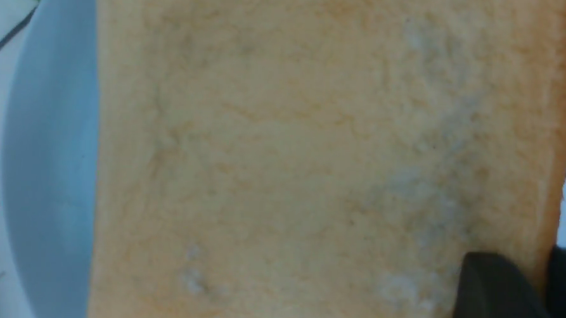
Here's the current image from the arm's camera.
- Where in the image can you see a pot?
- I don't see the pot anywhere in the frame.
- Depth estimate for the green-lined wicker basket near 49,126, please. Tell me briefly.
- I don't see any green-lined wicker basket in this image.
